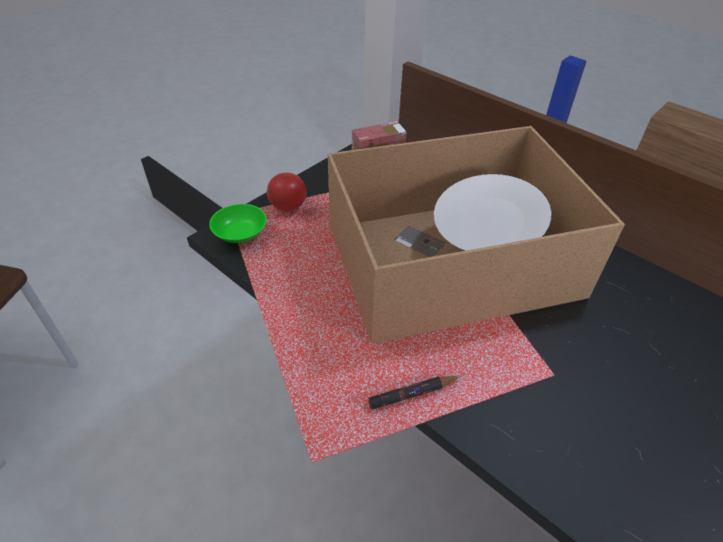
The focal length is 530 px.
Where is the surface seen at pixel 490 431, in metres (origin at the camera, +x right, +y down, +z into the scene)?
(0.183, 0.229, 0.755)

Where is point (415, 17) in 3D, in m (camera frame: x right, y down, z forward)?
(0.211, -0.994, 2.079)

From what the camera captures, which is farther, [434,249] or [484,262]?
[434,249]

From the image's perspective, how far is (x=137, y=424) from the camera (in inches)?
68.47

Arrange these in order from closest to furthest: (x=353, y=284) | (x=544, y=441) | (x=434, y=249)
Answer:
(x=544, y=441), (x=353, y=284), (x=434, y=249)

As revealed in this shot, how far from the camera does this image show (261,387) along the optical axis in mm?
1843

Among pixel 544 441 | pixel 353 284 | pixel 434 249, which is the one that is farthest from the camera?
pixel 434 249

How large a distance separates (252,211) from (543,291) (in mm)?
569

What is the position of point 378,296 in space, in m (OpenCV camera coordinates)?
(0.025, 0.038, 0.778)

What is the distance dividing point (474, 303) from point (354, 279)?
202 millimetres

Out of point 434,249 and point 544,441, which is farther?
point 434,249

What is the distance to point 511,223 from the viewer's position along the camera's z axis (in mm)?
936

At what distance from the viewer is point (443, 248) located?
101.4 cm

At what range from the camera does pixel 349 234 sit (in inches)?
34.45

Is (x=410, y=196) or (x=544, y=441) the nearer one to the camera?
(x=544, y=441)

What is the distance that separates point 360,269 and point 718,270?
72.2 cm

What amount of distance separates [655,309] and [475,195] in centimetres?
37.0

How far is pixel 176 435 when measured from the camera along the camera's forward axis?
67.42 inches

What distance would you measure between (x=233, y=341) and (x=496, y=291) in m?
1.35

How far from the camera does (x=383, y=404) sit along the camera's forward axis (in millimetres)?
765

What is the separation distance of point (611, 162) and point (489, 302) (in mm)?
447

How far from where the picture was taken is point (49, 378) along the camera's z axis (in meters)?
1.86

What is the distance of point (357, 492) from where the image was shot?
62.74 inches
